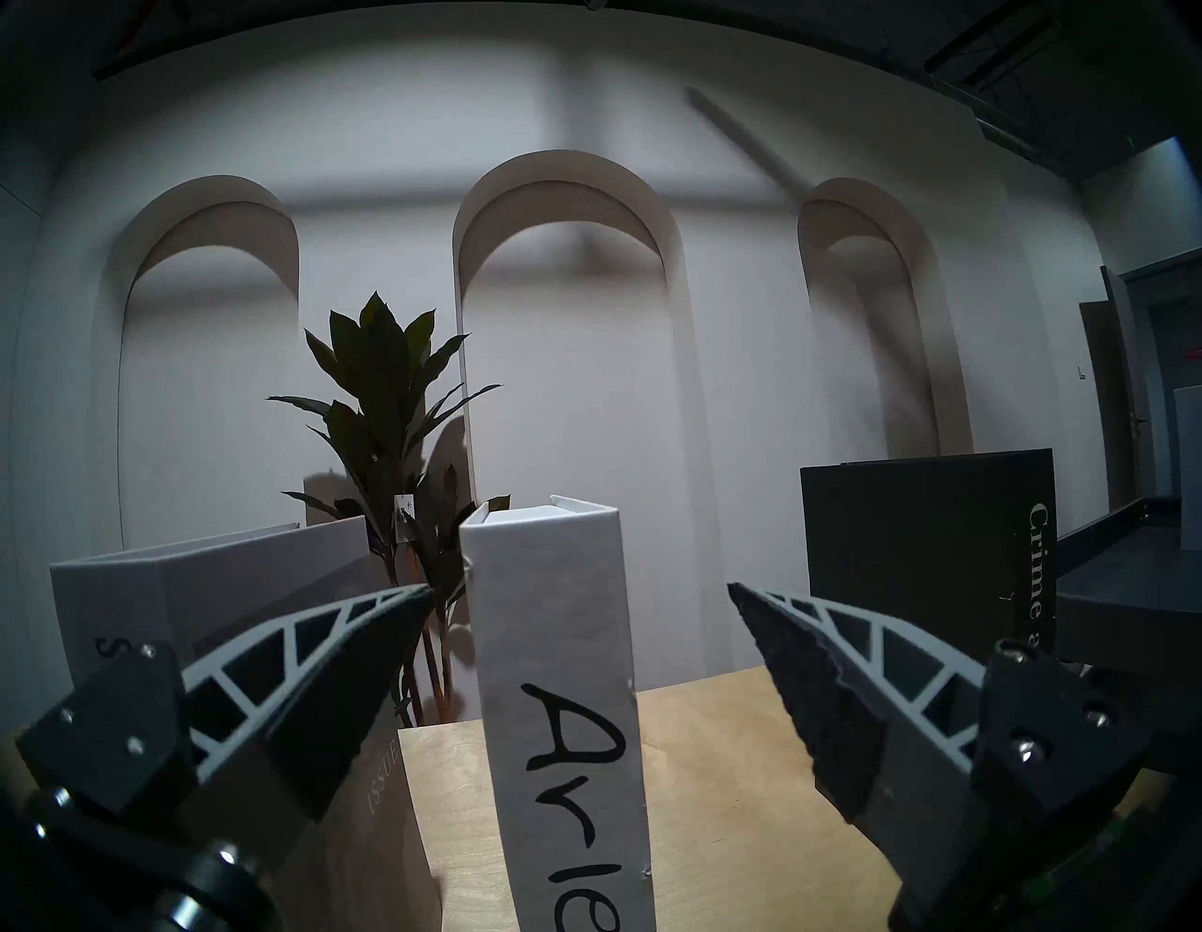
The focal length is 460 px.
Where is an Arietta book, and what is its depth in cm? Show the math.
Pixel: (566, 651)
Endpoints: (483, 725), (638, 710)
Span in the image = √((638 − 483)² + (725 − 710)²) = 156 px
Physical span ≈ 3.9 cm
Depth = focal length × physical span / span in the image = 460 × 3.9 / 156 = 11.5 cm
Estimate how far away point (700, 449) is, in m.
1.607
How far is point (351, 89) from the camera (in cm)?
138.9
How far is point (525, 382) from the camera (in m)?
1.635
